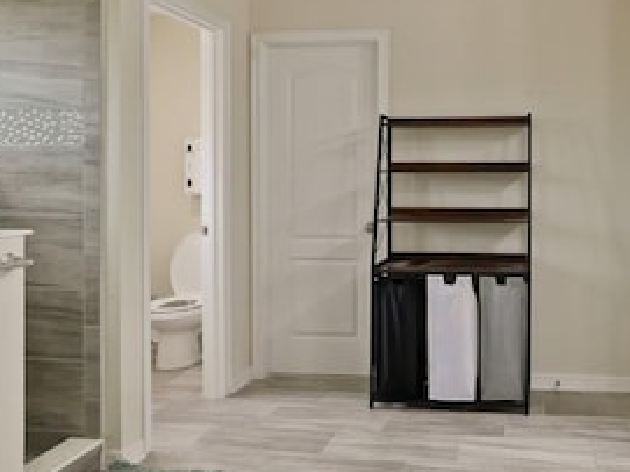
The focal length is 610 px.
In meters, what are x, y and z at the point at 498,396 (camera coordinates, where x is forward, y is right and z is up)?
(3.22, 1.01, -0.87)

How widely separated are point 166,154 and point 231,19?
138 centimetres

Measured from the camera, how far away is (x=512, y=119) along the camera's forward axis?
10.9 ft

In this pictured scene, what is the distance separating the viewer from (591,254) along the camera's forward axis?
333 cm

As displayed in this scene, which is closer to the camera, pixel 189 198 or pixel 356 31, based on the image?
pixel 356 31

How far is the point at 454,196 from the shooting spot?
3.62 metres

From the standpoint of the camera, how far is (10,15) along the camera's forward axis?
3034mm

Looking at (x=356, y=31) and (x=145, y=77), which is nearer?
(x=145, y=77)

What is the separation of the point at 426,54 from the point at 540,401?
2133 mm

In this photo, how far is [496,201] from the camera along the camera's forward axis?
353cm

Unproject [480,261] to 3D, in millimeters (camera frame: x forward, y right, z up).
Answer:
(3456, 974, -145)

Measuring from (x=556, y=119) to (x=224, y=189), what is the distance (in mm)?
1957

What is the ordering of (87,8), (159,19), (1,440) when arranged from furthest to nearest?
(159,19) → (87,8) → (1,440)

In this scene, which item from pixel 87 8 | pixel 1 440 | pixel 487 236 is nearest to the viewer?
pixel 1 440

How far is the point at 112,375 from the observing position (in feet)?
9.69

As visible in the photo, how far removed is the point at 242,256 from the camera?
3933 mm

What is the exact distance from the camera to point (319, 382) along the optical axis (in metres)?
3.91

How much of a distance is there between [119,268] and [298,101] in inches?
62.2

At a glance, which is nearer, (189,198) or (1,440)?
(1,440)

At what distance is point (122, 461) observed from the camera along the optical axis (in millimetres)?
2966

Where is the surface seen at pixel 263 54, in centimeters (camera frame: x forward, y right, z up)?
(397, -27, 114)

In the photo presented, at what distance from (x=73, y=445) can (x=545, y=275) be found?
8.02ft

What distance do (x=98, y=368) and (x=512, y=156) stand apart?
2352 mm
